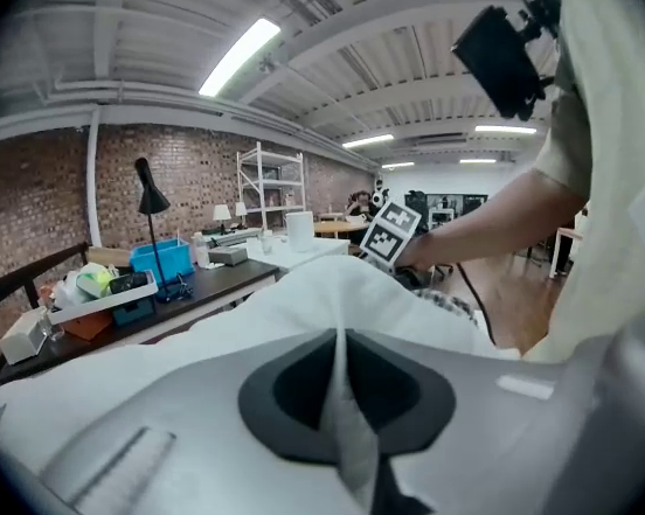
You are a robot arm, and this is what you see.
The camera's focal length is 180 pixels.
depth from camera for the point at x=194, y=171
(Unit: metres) 2.139 metres
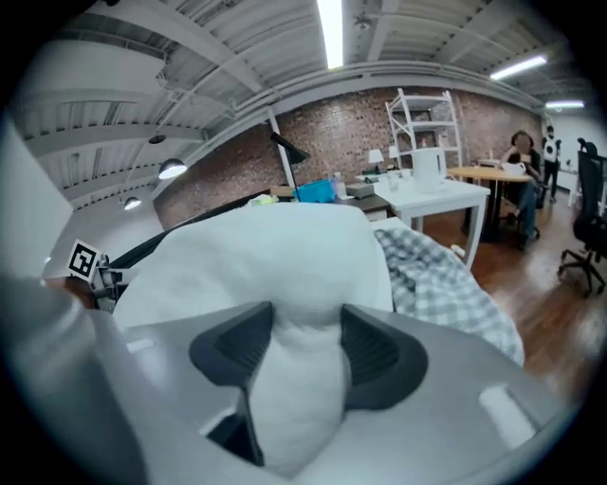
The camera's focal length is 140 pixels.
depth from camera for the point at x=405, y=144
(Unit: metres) 2.085 metres
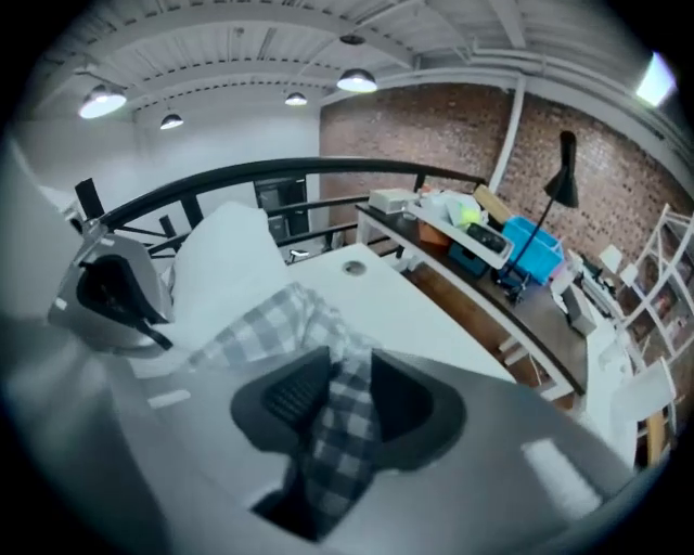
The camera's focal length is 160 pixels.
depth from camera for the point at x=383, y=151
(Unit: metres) 3.079 metres
